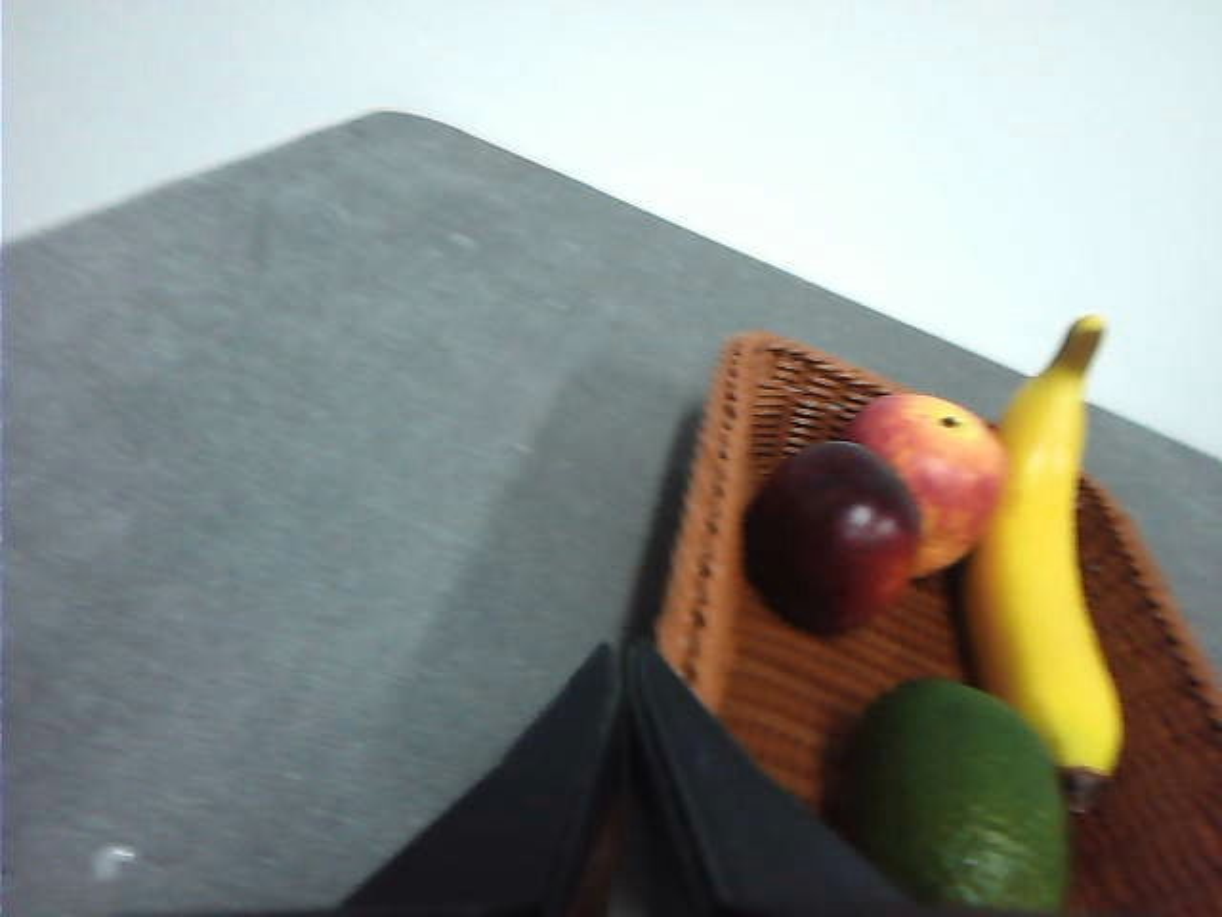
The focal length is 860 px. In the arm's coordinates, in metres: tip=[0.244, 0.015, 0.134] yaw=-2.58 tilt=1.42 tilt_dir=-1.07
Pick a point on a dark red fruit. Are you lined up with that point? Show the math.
Dark red fruit: at (833, 533)
Spot straight below the gripper: below the image
Offset right in the image ≈ 0.095 m
Offset up in the image ≈ 0.152 m
Image right, in the arm's axes = (cos(yaw), sin(yaw)) = (cos(-2.58), sin(-2.58)) = (-0.846, -0.533)
Image up, in the arm's axes = (-sin(yaw), cos(yaw)) = (0.533, -0.846)
Move = offset right × image right + offset up × image up = 0.095 × (-0.846, -0.533) + 0.152 × (0.533, -0.846) = (0.001, -0.179) m
Target = tip + move = (0.244, 0.015) + (0.001, -0.179) = (0.245, -0.164) m
Distance to move = √(0.001² + (-0.179)²) = 0.179 m
Lined up (within 0.02 m)? 0.179 ≥ 0.02, so no
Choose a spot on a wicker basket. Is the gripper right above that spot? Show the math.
Wicker basket: at (713, 501)
Spot straight below the gripper: below the image
Offset right in the image ≈ 0.047 m
Offset up in the image ≈ 0.136 m
Image right, in the arm's axes = (cos(yaw), sin(yaw)) = (cos(-2.58), sin(-2.58)) = (-0.846, -0.533)
Image up, in the arm's axes = (-sin(yaw), cos(yaw)) = (0.533, -0.846)
Move = offset right × image right + offset up × image up = 0.047 × (-0.846, -0.533) + 0.136 × (0.533, -0.846) = (0.033, -0.140) m
Target = tip + move = (0.244, 0.015) + (0.033, -0.140) = (0.277, -0.125) m
Distance to move = √(0.033² + (-0.140)²) = 0.144 m
Lined up (within 0.02 m)? 0.144 ≥ 0.02, so no
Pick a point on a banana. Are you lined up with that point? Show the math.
Banana: at (1041, 553)
Spot straight below the gripper: below the image
Offset right in the image ≈ 0.196 m
Offset up in the image ≈ 0.187 m
Image right, in the arm's axes = (cos(yaw), sin(yaw)) = (cos(-2.58), sin(-2.58)) = (-0.846, -0.533)
Image up, in the arm's axes = (-sin(yaw), cos(yaw)) = (0.533, -0.846)
Move = offset right × image right + offset up × image up = 0.196 × (-0.846, -0.533) + 0.187 × (0.533, -0.846) = (-0.066, -0.263) m
Target = tip + move = (0.244, 0.015) + (-0.066, -0.263) = (0.178, -0.248) m
Distance to move = √((-0.066)² + (-0.263)²) = 0.271 m
Lined up (within 0.02 m)? 0.271 ≥ 0.02, so no
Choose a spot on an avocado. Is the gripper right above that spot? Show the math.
Avocado: at (959, 793)
Spot straight below the gripper: below the image
Offset right in the image ≈ 0.110 m
Offset up in the image ≈ 0.054 m
Image right, in the arm's axes = (cos(yaw), sin(yaw)) = (cos(-2.58), sin(-2.58)) = (-0.846, -0.533)
Image up, in the arm's axes = (-sin(yaw), cos(yaw)) = (0.533, -0.846)
Move = offset right × image right + offset up × image up = 0.110 × (-0.846, -0.533) + 0.054 × (0.533, -0.846) = (-0.064, -0.104) m
Target = tip + move = (0.244, 0.015) + (-0.064, -0.104) = (0.180, -0.089) m
Distance to move = √((-0.064)² + (-0.104)²) = 0.122 m
Lined up (within 0.02 m)? 0.122 ≥ 0.02, so no
